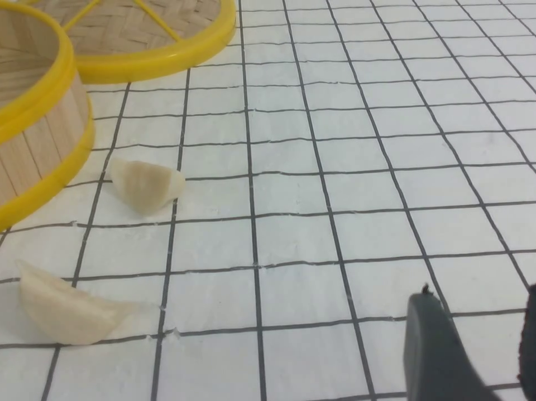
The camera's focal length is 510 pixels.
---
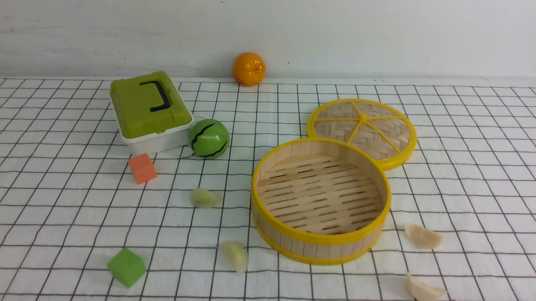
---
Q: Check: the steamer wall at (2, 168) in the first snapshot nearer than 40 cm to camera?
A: Yes.
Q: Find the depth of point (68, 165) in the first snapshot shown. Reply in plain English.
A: It's roughly 33.6 cm from the lens.
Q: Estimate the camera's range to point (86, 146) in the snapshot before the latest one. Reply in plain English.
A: Somewhere near 35.7 cm.
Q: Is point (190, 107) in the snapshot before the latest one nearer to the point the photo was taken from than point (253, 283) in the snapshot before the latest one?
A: No.
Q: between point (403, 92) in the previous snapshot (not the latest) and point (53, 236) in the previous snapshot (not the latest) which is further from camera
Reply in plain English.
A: Probably point (403, 92) in the previous snapshot (not the latest).
